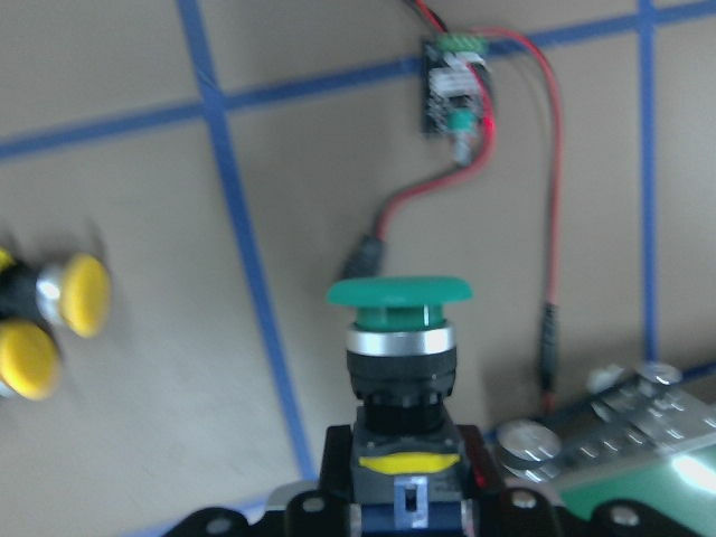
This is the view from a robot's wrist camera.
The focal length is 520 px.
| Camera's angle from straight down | 21° |
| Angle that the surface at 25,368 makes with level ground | 75° |
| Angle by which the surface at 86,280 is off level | 39° |
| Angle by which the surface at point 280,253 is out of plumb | 90° |
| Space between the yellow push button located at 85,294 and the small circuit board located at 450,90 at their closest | 19.2 cm |
